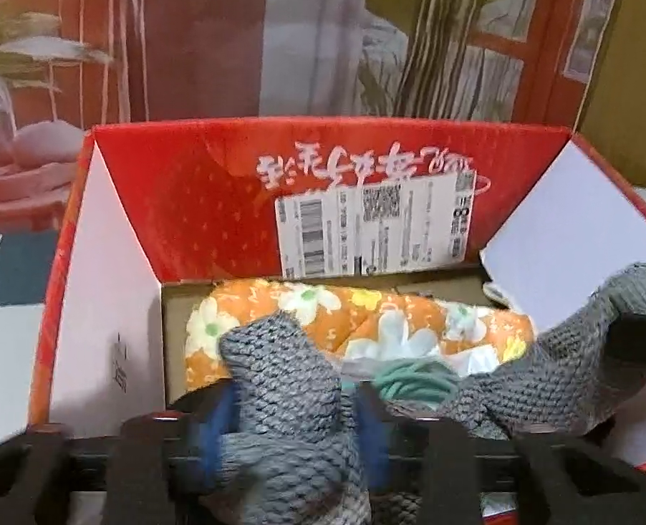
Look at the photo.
Operator: How much farther from the camera is point [142, 114] than point [451, 518]?
Robot: It's 0.406m farther away.
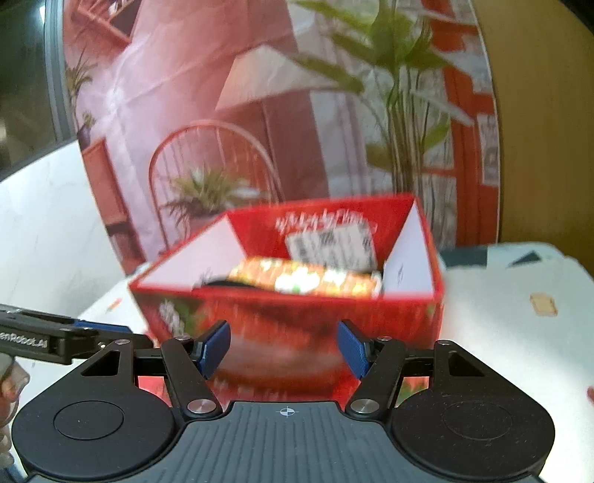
Operator: How much farther from the camera is point [347, 191] than point [440, 139]?
Robot: It's 0.132m farther away.
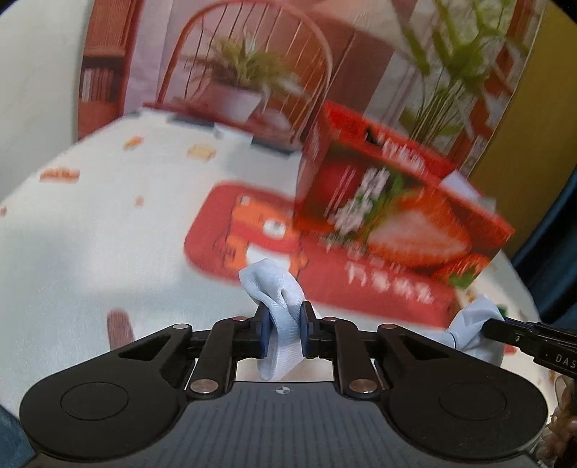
Operator: How much farther from the camera is point [90, 315] than point [408, 373]?
Robot: It's 0.097m farther away.
